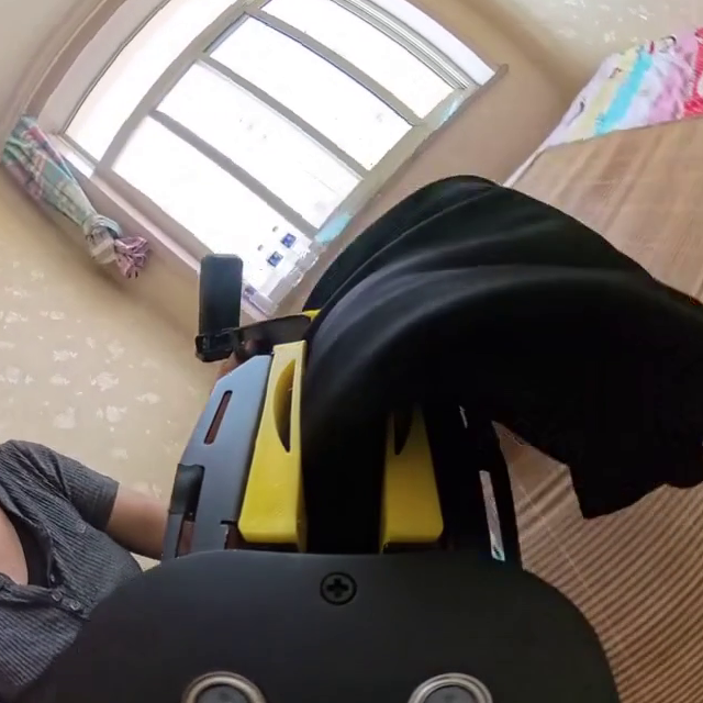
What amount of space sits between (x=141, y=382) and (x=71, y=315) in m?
0.432

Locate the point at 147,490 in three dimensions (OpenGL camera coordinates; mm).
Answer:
(-618, -428, -766)

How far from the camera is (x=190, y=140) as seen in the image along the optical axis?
134.1 centimetres

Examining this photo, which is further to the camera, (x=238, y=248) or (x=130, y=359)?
(x=238, y=248)

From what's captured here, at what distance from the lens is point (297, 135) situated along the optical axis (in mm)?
1381

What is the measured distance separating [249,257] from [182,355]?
609 mm

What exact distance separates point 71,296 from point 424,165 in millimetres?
1714

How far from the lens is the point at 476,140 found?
3.894 ft

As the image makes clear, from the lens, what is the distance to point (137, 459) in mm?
794

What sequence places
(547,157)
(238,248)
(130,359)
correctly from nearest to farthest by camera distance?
(547,157), (130,359), (238,248)

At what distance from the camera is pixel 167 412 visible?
1053 millimetres

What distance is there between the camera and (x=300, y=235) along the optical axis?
1.487 metres

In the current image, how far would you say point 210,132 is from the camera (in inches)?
52.95

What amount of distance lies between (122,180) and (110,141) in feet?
1.082

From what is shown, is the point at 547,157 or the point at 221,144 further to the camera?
the point at 221,144

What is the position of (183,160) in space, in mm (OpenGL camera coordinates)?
(-924, 1069, -1381)

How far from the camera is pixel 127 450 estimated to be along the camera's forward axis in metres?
0.788

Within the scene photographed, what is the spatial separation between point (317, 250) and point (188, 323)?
2.591ft

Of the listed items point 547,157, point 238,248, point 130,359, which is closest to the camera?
point 547,157

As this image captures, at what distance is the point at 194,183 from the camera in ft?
4.694

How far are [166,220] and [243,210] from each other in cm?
46.0

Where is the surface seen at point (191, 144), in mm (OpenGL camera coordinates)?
(-874, 1154, -1350)

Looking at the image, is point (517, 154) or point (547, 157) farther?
point (517, 154)
